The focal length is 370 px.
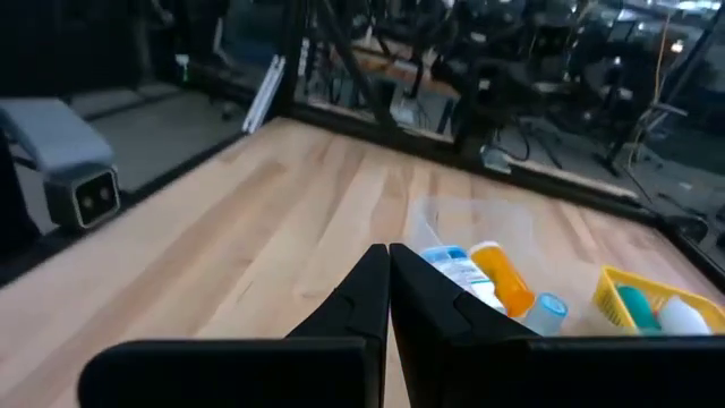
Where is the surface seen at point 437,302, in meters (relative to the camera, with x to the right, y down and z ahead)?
(0.014, 0.018, 0.069)

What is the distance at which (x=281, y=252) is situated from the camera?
36.0 cm

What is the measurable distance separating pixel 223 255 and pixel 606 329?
0.353 meters

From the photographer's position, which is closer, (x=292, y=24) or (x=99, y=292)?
(x=99, y=292)

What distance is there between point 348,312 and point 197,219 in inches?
13.71

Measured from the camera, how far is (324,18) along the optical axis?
2.058ft

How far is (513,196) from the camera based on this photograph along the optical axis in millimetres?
631

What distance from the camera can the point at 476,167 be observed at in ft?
2.197

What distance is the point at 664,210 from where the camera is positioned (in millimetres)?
678

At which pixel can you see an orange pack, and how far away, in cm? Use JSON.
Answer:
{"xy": [500, 279], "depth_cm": 34.1}

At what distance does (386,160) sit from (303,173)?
0.175 m

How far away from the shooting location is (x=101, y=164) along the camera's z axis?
0.330 m

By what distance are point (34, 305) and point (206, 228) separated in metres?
0.142

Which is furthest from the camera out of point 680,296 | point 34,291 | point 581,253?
point 581,253

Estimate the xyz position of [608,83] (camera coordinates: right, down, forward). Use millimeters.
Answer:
(311, -150, 458)

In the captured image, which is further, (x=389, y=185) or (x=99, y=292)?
(x=389, y=185)

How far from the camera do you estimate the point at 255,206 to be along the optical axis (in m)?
0.419

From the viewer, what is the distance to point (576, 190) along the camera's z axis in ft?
2.223
